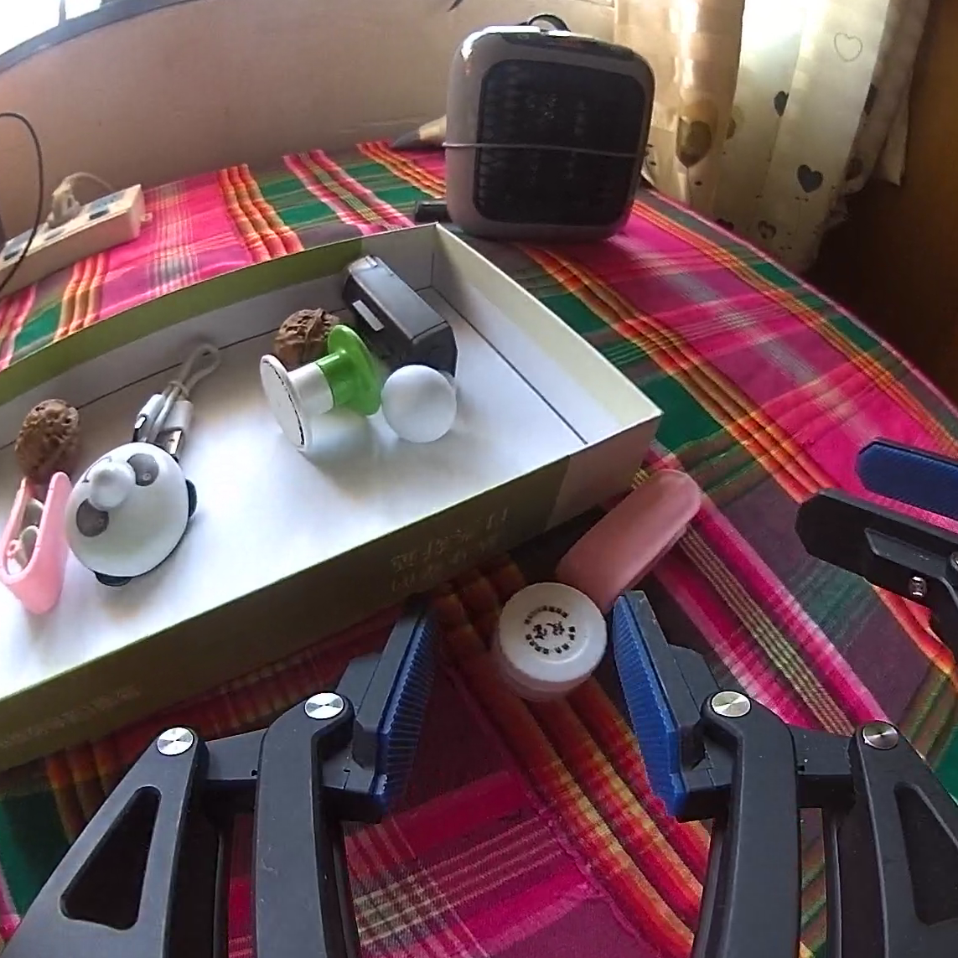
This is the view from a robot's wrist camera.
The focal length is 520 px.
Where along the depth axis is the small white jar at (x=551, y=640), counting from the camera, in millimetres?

Roughly 117 mm from the viewpoint.

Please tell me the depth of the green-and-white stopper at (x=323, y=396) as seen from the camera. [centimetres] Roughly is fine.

I'd estimate 15 cm.

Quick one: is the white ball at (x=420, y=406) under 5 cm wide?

yes

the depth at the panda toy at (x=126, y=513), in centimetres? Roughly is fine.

Estimated at 12 cm.

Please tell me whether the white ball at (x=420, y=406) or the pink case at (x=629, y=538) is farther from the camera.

The white ball lies farther out.

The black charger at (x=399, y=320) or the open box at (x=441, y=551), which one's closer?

The open box, I think.

